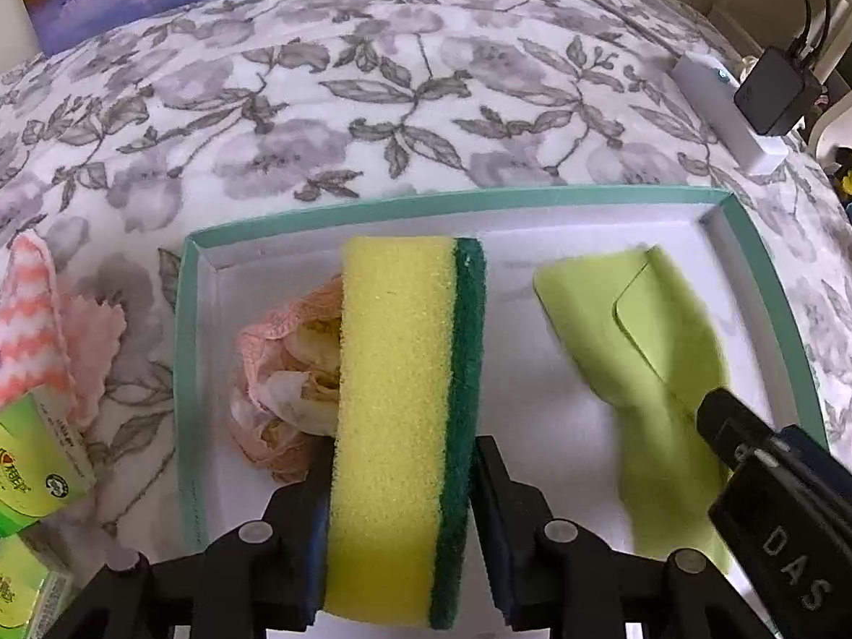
<question>In a mirrored copy of the camera image, which side of the sponge would the green packet at (49, 466) appear on: left or right?</question>
<answer>Right.</answer>
<question>Suppose the green packet at (49, 466) gets towed away from the sponge. Which side of the green packet at (49, 466) is at the front, left or right?</question>
<answer>Left.</answer>
